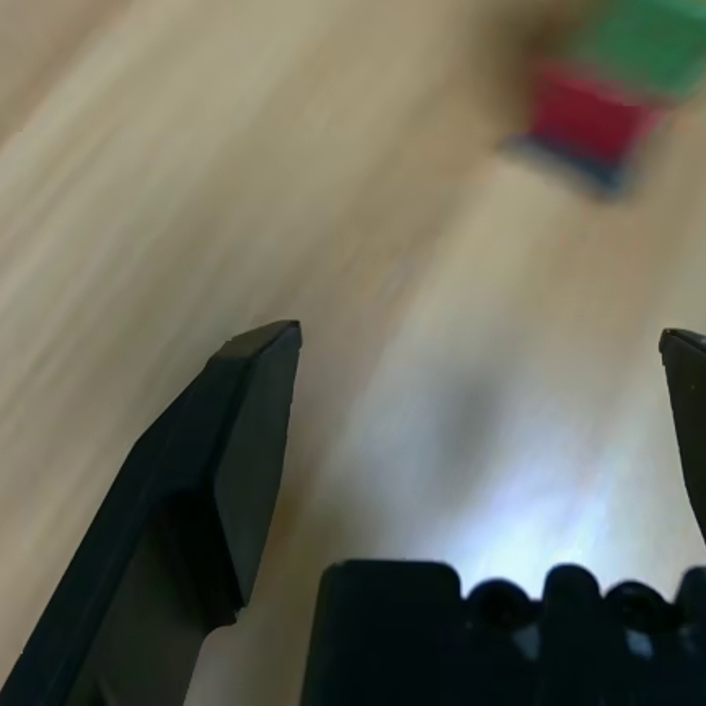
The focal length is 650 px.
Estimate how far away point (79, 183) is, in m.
0.206
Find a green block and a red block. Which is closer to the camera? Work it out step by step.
Green block: pixel (653, 36), depth ≈ 17.7 cm
Red block: pixel (591, 118), depth ≈ 21.2 cm
Compare the depths: 17.7 < 21.2
Answer: green block
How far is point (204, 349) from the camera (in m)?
0.201
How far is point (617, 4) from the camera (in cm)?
17.2
